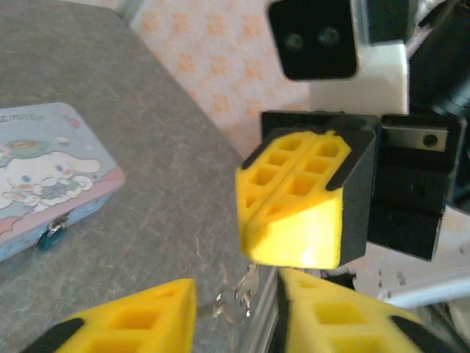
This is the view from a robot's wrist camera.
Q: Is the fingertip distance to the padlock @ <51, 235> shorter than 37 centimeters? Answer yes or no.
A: yes
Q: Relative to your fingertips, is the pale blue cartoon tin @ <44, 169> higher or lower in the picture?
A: higher
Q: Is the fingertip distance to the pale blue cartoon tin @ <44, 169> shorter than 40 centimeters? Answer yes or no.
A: yes
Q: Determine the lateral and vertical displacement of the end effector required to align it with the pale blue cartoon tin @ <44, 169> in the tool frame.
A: 19.6 centimeters to the left, then 4.9 centimeters down
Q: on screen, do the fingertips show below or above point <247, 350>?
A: above
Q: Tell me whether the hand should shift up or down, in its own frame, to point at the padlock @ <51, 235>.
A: down
